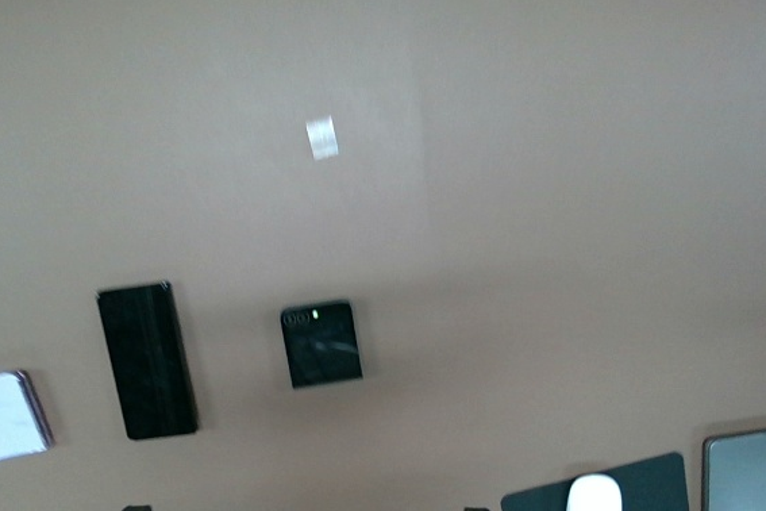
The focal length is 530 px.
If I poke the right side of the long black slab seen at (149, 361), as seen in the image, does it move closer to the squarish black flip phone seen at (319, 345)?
no
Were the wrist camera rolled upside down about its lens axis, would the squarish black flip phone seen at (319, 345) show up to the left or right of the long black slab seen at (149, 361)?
left
